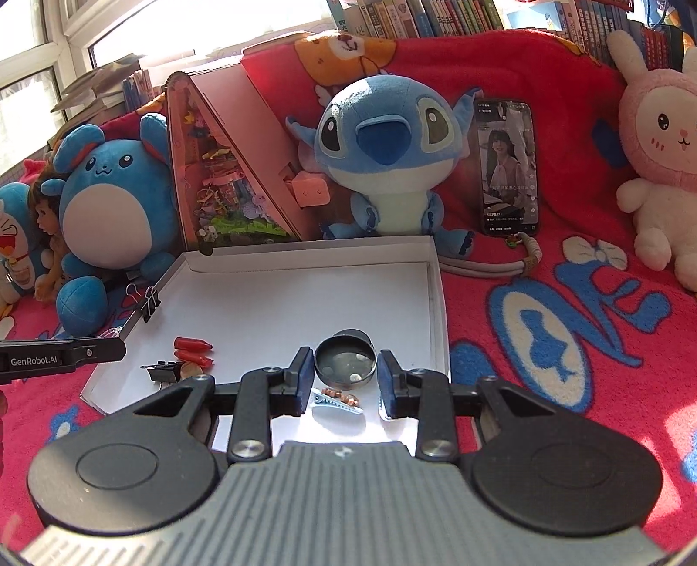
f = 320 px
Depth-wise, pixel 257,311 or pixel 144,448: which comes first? Pixel 144,448
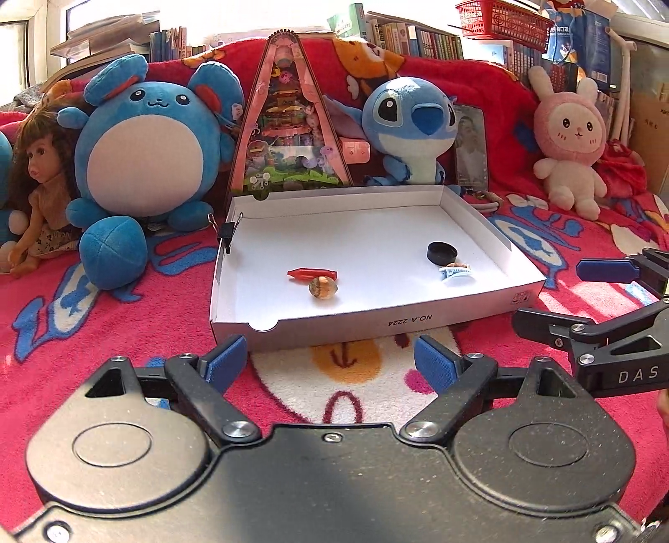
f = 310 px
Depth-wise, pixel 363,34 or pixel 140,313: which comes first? Pixel 140,313
